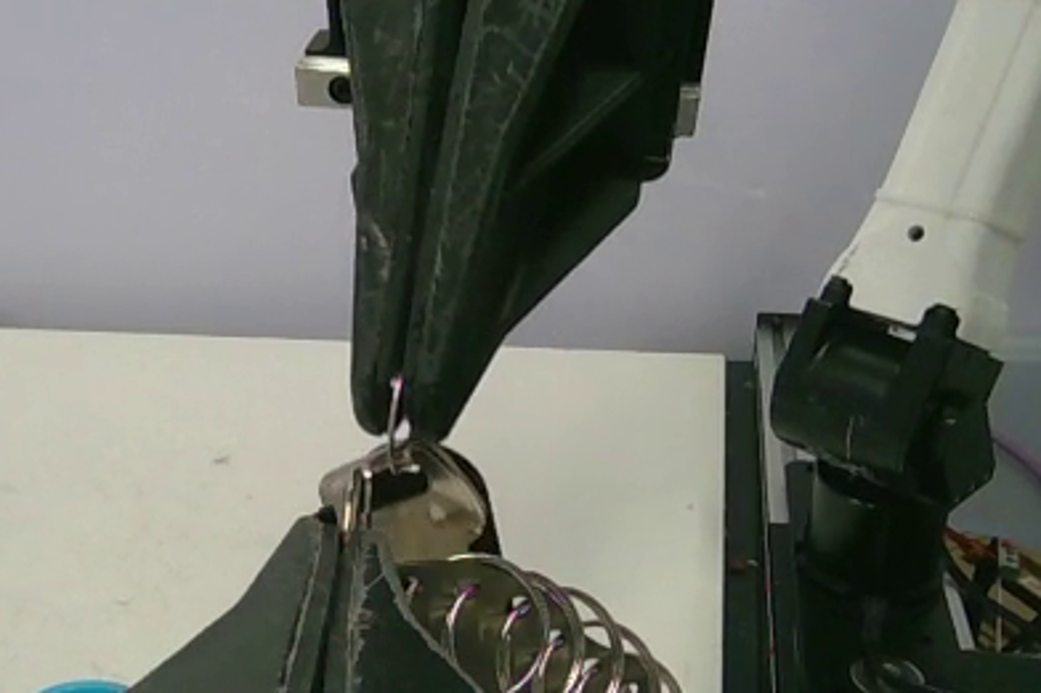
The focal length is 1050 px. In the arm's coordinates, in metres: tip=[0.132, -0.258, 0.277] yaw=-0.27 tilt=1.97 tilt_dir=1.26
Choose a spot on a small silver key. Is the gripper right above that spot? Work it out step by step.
Small silver key: at (410, 489)
Where the gripper would land: (342, 549)
Gap right in the image ≈ 0.010 m
Gap up in the image ≈ 0.008 m
Image right, in the arm's axes = (cos(yaw), sin(yaw)) = (cos(-0.27), sin(-0.27)) = (0.964, -0.267)
Image up, in the arm's axes = (-sin(yaw), cos(yaw)) = (0.267, 0.964)
Move = gap right · image right + gap up · image up = 0.010 · (0.964, -0.267) + 0.008 · (0.267, 0.964) = (0.012, 0.005) m
Goal = tip + move = (0.132, -0.258) + (0.012, 0.005) = (0.144, -0.253) m
Distance to move = √(0.012² + 0.005²) = 0.013 m
Lined up (within 0.02 m)? 0.013 < 0.02, so yes
